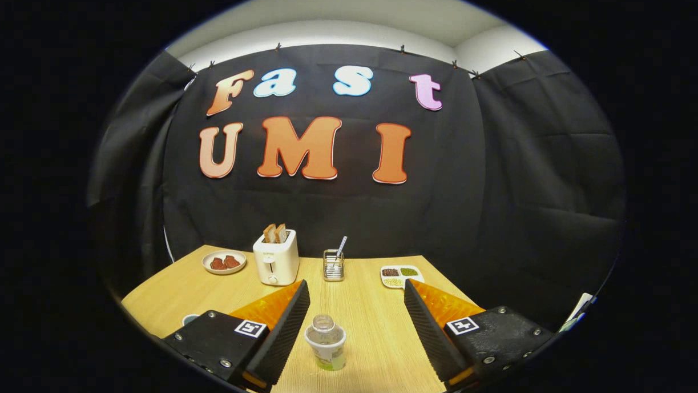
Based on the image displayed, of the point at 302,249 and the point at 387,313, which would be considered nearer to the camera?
the point at 387,313

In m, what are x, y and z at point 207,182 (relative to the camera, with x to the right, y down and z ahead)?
(-0.737, -0.095, 0.769)

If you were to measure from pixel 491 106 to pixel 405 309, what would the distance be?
3.957 feet

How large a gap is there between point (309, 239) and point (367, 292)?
38.1cm

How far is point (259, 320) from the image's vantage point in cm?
7.6

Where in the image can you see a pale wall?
(329, 33)

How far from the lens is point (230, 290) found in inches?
16.58

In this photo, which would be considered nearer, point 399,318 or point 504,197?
point 399,318

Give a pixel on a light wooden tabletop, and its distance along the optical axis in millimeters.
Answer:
[363,313], 394 millimeters

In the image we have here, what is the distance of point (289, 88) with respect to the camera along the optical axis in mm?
748

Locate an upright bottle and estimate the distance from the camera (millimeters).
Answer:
[325, 341], 180 millimeters

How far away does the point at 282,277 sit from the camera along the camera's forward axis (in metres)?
0.504

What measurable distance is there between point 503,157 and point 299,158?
3.247 ft

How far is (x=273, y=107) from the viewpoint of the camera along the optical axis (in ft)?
2.445

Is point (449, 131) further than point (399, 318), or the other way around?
point (449, 131)

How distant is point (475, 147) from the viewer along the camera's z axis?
79.9cm

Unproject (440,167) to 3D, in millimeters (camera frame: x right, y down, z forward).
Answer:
(430, -164, 800)

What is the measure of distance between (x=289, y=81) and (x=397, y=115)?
1.898 feet

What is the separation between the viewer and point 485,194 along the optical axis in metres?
0.798

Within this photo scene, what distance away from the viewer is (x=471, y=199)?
0.800 m
